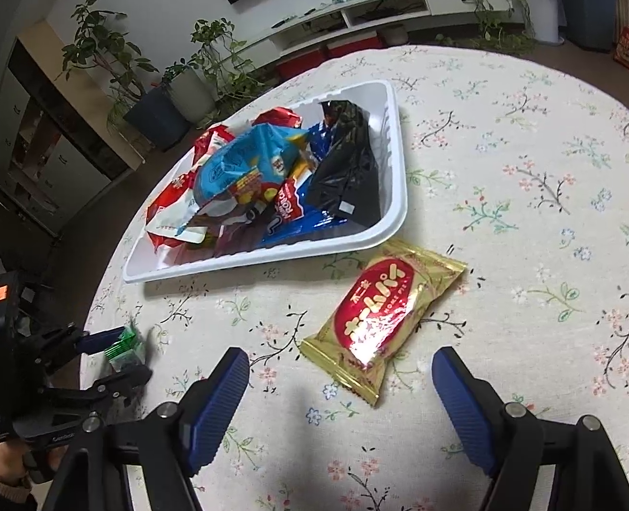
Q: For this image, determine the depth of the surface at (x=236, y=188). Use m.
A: 0.163 m
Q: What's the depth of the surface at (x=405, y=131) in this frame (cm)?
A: 22.3 cm
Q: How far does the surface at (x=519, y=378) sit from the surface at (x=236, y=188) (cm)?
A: 17.9 cm
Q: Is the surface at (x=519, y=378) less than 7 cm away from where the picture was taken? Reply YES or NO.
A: NO
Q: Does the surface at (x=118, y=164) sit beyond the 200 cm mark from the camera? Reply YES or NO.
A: YES
